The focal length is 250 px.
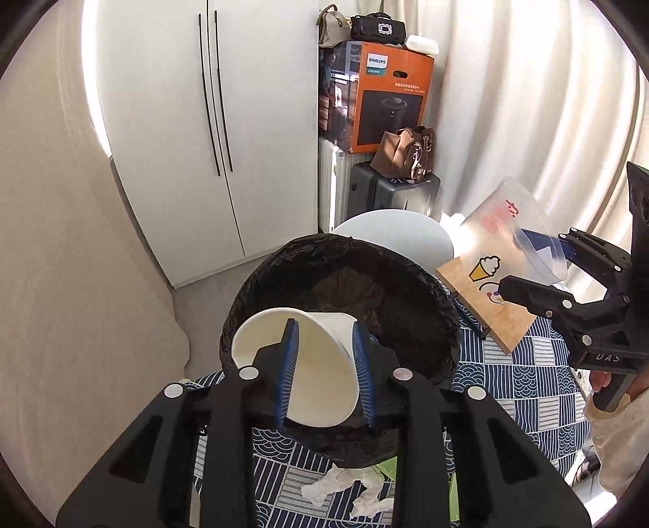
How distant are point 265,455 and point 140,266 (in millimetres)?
1003

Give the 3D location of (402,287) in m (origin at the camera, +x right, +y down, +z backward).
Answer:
(0.103, 0.030, -0.314)

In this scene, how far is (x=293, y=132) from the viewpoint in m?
1.099

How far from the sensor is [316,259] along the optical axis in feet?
1.069

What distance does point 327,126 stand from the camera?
1116 mm

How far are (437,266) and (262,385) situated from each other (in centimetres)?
58.2

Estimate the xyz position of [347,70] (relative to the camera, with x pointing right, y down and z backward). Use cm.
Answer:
(9.8, -80.7, -80.8)

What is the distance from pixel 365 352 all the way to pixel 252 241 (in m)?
1.410

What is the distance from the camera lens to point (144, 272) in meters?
0.938

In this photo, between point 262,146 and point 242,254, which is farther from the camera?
point 242,254

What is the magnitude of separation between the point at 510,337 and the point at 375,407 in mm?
492

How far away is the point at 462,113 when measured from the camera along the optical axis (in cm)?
83.4

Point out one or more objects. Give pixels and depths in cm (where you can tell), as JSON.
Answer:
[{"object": "bin", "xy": [405, 311], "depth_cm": 32.4}, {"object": "cutting board", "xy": [484, 302]}, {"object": "cloth-covered bench", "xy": [527, 374]}, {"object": "paper cup", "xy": [308, 366]}, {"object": "suitcase", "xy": [389, 195], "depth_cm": 99.8}]

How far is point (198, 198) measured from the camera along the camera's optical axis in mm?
1074

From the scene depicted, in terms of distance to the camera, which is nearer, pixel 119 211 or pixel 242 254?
pixel 119 211

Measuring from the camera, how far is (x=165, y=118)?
74.1 centimetres

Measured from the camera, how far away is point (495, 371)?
1.165ft

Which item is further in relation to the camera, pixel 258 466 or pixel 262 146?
pixel 262 146
